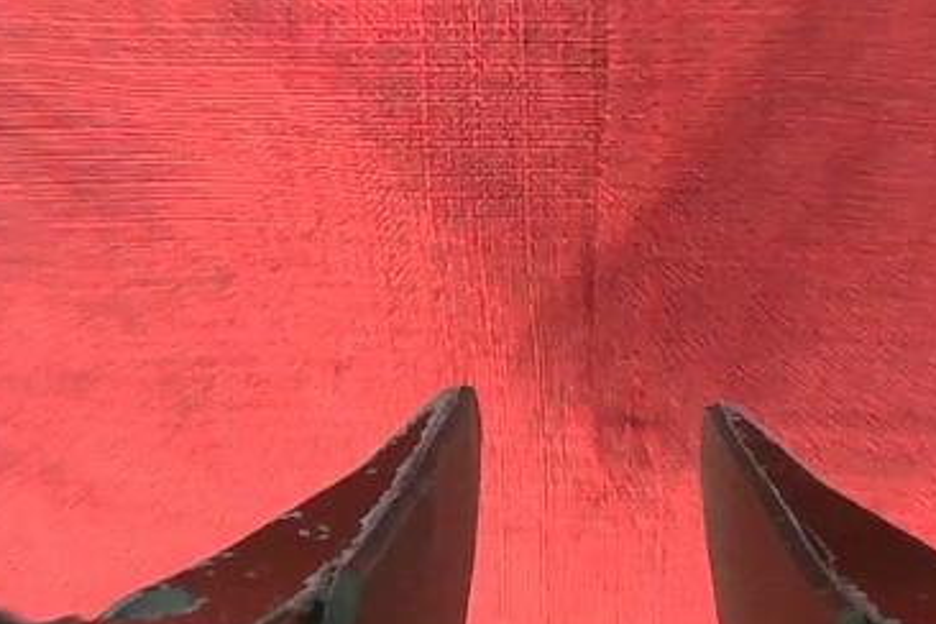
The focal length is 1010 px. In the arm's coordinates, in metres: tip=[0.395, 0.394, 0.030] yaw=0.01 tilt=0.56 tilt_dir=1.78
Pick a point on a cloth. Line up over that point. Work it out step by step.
Cloth: pixel (868, 54)
Where the gripper would land: (593, 377)
Error right in the image ≈ 0.041 m
Error up in the image ≈ 0.053 m
Image right, in the arm's axes = (cos(yaw), sin(yaw)) = (cos(0.01), sin(0.01)) = (1.000, 0.010)
Image up, in the arm's axes = (-sin(yaw), cos(yaw)) = (-0.010, 1.000)
Move = error right · image right + error up · image up = 0.041 · (1.000, 0.010) + 0.053 · (-0.010, 1.000) = (0.040, 0.053) m
New position = tip + move = (0.395, 0.394) + (0.040, 0.053) = (0.435, 0.447) m
Distance to move = √(0.040² + 0.053²) = 0.066 m
Lined up before moving (within 0.02 m)? 0.066 ≥ 0.02, so no
